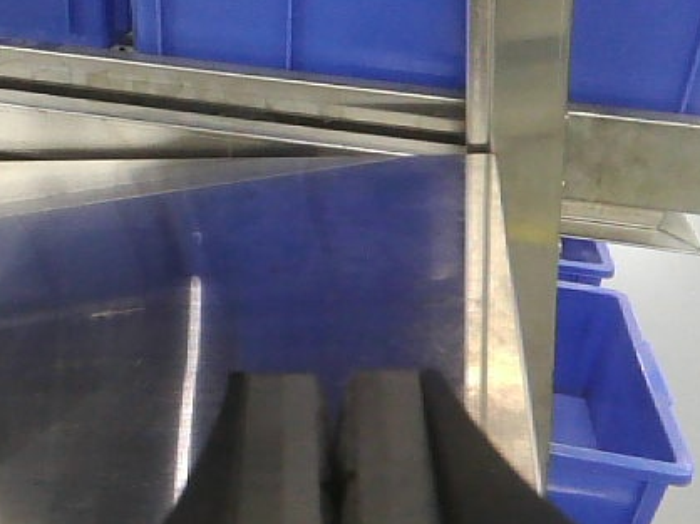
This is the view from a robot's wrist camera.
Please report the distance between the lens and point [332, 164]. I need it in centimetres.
55.5 centimetres
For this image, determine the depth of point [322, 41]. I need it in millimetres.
580 millimetres
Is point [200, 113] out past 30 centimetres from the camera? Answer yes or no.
yes
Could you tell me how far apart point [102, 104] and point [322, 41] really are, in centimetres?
17.0 centimetres
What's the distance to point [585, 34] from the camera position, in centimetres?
55.6 centimetres
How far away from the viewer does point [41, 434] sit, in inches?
12.1 inches
